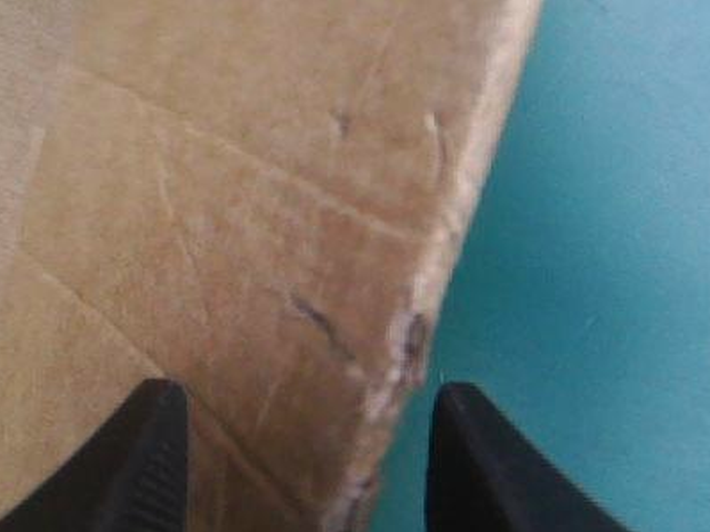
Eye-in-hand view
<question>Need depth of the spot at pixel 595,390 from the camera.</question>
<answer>Maybe 20.0 cm.</answer>
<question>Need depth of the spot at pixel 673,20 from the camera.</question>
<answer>Maybe 18.7 cm.</answer>
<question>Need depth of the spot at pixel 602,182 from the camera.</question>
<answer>Maybe 19.4 cm.</answer>
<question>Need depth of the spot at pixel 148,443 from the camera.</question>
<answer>Maybe 9.8 cm.</answer>
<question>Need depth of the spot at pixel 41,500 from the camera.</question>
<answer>Maybe 8.6 cm.</answer>
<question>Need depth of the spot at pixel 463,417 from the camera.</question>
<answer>Maybe 10.8 cm.</answer>
